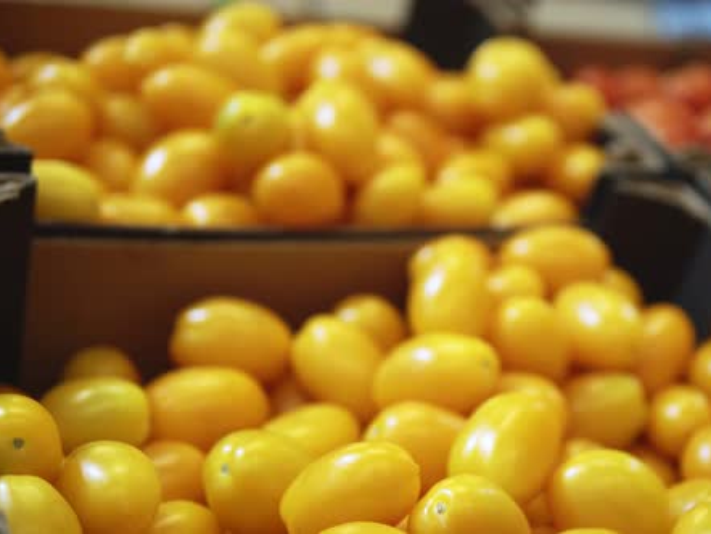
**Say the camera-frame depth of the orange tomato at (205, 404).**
50 cm

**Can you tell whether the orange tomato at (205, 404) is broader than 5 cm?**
no

